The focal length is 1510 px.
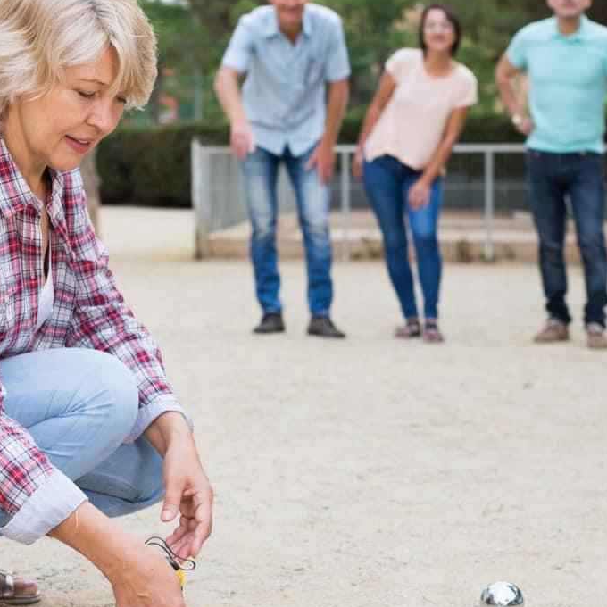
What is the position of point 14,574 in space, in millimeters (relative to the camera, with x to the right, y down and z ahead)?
(-729, 683, 3768)

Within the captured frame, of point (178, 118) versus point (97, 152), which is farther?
point (178, 118)

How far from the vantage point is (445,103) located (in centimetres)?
842

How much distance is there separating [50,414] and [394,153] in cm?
552

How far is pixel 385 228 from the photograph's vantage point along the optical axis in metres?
8.54

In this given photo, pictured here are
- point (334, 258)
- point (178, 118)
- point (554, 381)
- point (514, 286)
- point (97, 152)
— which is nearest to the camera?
point (554, 381)

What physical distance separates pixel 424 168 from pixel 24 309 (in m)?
5.54

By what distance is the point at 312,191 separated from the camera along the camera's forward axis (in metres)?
8.62

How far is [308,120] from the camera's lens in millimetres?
8631

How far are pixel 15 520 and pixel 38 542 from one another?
135 cm

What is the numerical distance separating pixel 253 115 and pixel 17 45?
5.83 m

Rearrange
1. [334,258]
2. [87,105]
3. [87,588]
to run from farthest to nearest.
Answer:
1. [334,258]
2. [87,588]
3. [87,105]

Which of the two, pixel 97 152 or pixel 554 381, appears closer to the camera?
pixel 554 381

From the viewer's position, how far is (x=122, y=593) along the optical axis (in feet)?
8.93

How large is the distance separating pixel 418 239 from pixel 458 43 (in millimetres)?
1133

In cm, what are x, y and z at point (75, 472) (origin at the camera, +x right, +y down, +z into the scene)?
(-47, 35, 312)

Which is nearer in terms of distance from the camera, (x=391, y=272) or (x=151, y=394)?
(x=151, y=394)

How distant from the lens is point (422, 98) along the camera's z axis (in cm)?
841

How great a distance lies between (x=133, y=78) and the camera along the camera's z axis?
115 inches

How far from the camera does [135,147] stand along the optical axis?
99.1 feet

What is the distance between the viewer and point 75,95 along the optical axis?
2.88 m

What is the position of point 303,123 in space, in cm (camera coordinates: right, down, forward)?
(0, -102, 861)

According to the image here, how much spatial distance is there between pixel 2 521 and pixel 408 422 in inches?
120
